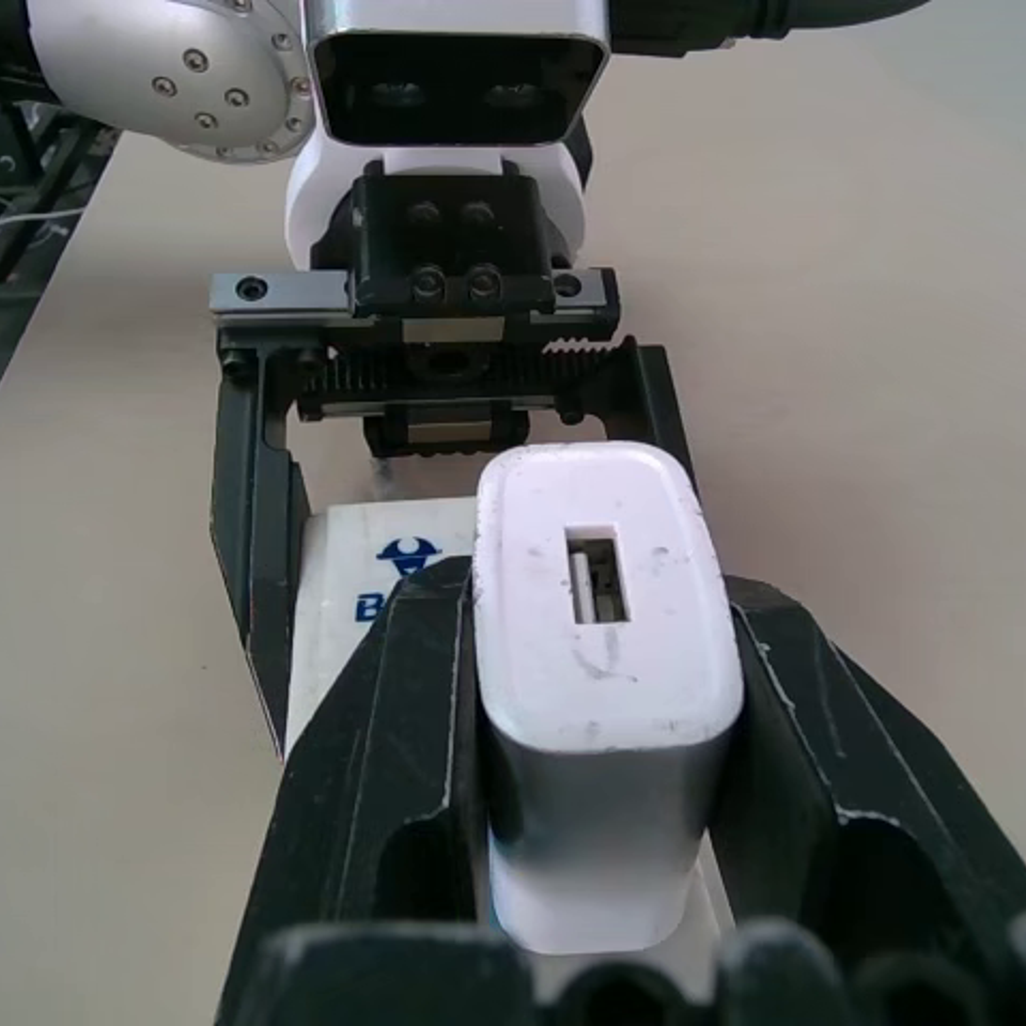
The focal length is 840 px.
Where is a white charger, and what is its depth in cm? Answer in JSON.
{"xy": [605, 650], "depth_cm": 7.3}
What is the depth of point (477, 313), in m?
0.159
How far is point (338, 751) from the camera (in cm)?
6.2
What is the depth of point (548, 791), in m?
0.071
